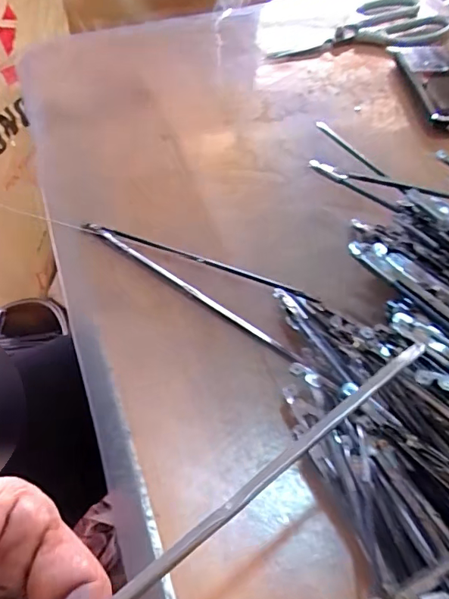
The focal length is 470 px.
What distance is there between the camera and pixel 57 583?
0.501 feet

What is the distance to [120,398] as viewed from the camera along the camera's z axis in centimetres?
25.4

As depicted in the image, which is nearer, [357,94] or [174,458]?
[174,458]

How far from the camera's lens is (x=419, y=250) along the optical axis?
0.788 feet

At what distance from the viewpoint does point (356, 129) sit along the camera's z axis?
1.299ft

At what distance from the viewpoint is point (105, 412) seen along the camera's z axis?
0.247 meters

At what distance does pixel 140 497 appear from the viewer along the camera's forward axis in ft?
0.727

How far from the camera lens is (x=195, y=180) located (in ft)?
1.217

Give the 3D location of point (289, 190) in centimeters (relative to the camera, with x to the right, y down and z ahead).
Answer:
(4.8, -8.1, 35.2)

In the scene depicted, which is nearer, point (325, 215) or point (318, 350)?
point (318, 350)

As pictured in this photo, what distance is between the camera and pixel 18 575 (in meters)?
0.156

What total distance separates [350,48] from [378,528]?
466 millimetres

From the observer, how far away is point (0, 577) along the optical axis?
156mm

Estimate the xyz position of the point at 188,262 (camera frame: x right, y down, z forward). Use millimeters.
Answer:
(-24, -24, 308)

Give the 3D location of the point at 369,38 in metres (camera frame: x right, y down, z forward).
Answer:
(0.150, -0.270, 0.490)

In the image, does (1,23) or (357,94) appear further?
(1,23)

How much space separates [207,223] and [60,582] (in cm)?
24.2

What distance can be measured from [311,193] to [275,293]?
10.2 centimetres

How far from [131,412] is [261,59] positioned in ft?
1.265

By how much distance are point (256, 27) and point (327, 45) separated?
0.250 feet

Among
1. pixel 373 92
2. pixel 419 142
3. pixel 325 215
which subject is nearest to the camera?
pixel 325 215

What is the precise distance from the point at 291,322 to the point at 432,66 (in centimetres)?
30.9

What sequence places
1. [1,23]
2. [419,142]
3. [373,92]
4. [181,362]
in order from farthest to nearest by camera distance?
[1,23]
[373,92]
[419,142]
[181,362]
